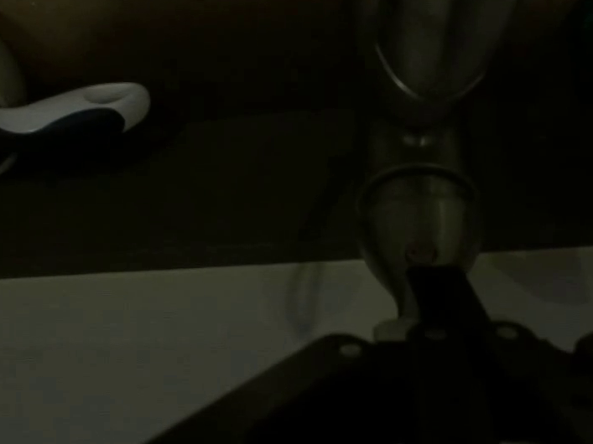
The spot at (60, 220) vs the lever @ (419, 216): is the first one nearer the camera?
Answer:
No
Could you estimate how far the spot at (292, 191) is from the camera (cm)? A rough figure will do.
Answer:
From the lens, the spot at (292, 191) is about 38 centimeters away.
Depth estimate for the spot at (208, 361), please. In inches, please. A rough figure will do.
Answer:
The range from the camera to the spot at (208, 361) is 14 inches.
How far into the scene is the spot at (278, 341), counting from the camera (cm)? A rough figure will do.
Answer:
The camera sees the spot at (278, 341) at a depth of 34 centimeters.
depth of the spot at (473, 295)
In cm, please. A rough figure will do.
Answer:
The spot at (473, 295) has a depth from the camera of 15 centimeters.
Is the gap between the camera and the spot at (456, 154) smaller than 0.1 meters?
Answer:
No
